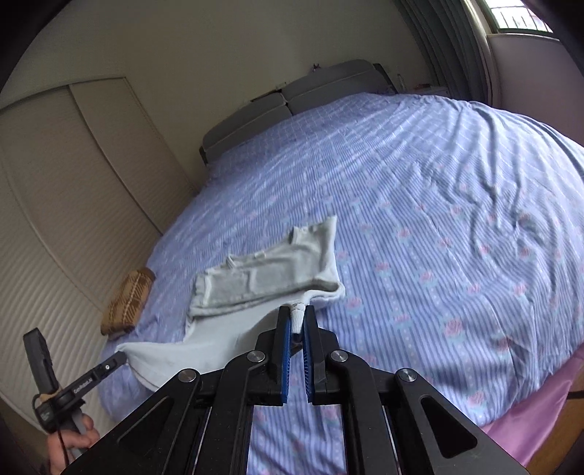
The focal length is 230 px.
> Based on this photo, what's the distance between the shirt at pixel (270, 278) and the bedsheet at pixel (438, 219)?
29.4 cm
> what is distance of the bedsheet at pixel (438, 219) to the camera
29.9 cm
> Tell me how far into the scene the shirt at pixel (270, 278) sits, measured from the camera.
37.8 cm
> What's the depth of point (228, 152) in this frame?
175.5 cm
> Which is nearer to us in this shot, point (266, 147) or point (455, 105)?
point (455, 105)
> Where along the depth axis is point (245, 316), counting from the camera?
36.0 cm
